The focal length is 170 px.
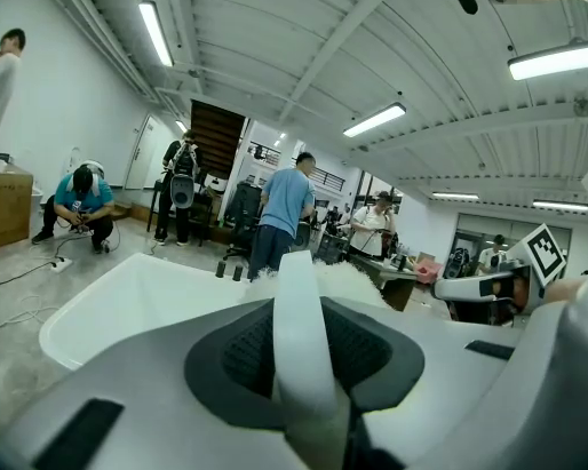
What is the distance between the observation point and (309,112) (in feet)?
8.574

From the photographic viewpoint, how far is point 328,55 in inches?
46.97

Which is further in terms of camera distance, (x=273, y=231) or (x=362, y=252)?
(x=362, y=252)

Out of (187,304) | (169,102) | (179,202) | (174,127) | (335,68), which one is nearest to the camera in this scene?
(187,304)

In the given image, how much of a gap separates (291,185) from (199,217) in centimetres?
224.5

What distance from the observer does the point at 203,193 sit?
2.611 metres

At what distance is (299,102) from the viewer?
7.693 feet

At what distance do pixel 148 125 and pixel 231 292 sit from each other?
4.802m

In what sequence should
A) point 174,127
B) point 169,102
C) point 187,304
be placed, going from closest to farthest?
1. point 187,304
2. point 169,102
3. point 174,127

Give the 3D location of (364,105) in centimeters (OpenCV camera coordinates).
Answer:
(102.4, -185.6, 198.6)

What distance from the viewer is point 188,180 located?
197.8cm

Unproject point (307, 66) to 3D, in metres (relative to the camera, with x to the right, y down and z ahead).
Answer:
(0.151, -2.035, 1.533)

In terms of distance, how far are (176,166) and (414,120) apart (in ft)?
11.263

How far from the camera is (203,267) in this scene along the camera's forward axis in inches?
81.42

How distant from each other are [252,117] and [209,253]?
8.548 ft

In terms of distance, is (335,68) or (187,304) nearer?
(187,304)

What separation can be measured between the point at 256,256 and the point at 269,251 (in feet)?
0.419

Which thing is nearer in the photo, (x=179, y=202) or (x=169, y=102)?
(x=179, y=202)

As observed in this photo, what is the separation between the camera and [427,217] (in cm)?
472.2

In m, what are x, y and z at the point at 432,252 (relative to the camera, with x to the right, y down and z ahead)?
(4.325, 0.640, 4.560)

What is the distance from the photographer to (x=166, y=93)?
91.20 inches

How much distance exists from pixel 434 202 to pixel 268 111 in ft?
18.074

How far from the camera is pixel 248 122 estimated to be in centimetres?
321.9
